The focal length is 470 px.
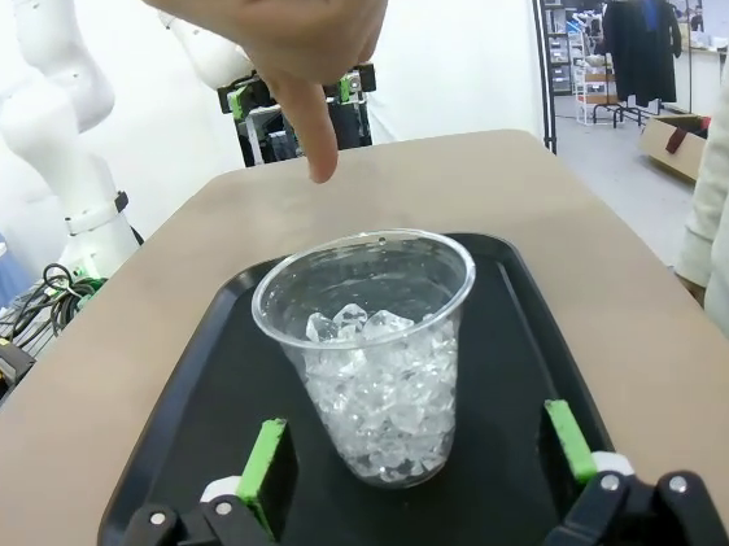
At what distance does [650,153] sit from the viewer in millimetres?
3086

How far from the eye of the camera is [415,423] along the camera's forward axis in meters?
0.185

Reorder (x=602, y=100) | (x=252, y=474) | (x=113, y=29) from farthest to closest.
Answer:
(x=602, y=100), (x=113, y=29), (x=252, y=474)

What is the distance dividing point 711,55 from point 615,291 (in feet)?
16.464

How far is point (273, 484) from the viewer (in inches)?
4.35

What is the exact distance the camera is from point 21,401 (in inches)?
12.83

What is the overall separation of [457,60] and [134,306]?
1.986 metres

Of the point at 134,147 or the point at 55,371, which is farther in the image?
the point at 134,147

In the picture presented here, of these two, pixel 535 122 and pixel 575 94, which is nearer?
pixel 535 122

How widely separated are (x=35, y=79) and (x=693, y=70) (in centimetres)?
500.6

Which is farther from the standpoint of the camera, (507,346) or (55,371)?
(55,371)

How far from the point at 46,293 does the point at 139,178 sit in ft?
3.723

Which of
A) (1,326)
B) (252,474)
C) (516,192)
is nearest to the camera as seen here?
(252,474)

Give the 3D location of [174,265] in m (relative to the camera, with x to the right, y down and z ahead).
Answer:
(-0.217, -0.009, 0.512)

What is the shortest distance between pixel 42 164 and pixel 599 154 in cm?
368.8

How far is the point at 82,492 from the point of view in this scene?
231mm

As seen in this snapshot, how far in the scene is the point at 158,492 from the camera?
0.730 ft

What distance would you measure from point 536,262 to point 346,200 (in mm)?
280

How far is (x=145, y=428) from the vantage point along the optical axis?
0.251 meters

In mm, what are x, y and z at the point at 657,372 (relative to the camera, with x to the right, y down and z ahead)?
(161, 55, 222)

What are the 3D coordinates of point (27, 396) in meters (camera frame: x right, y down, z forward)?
(-0.295, 0.108, 0.331)

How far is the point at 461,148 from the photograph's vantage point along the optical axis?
26.79 inches

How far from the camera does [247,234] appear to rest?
1.775 ft
